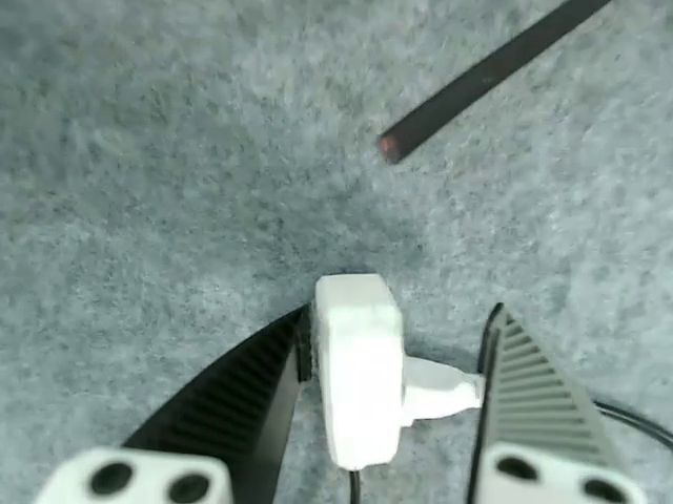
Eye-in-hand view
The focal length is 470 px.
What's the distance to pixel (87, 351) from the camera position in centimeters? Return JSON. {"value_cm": 15.5}
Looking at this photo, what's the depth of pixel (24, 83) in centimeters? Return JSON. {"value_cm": 13.0}
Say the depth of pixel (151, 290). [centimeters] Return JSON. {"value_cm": 14.7}
